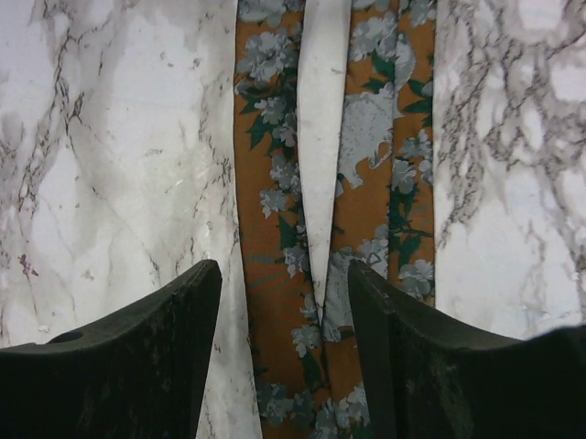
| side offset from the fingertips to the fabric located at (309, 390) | right by 1.2 centimetres |
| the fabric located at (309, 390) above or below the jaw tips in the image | below |
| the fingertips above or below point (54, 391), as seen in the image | above |
